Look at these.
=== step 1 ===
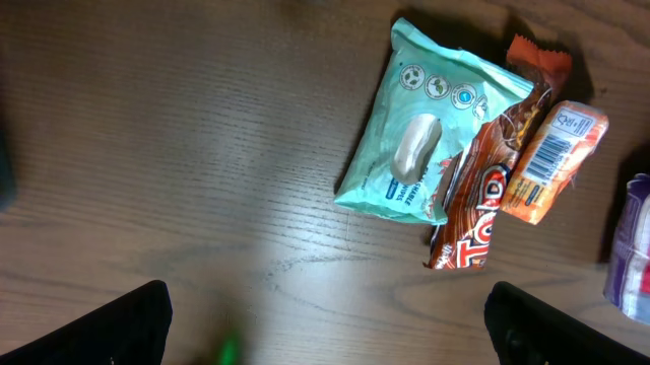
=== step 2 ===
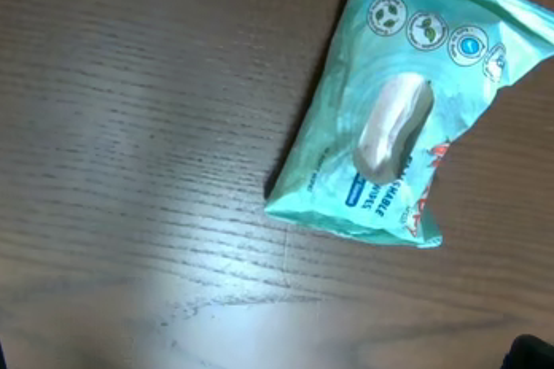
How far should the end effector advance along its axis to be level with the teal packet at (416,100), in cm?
around 11 cm
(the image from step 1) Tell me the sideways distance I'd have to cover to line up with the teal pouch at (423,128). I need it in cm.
right: 6 cm
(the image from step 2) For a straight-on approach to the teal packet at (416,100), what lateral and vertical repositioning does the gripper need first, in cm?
right: 6 cm; up: 2 cm
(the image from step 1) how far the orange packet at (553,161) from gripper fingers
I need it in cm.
around 19 cm
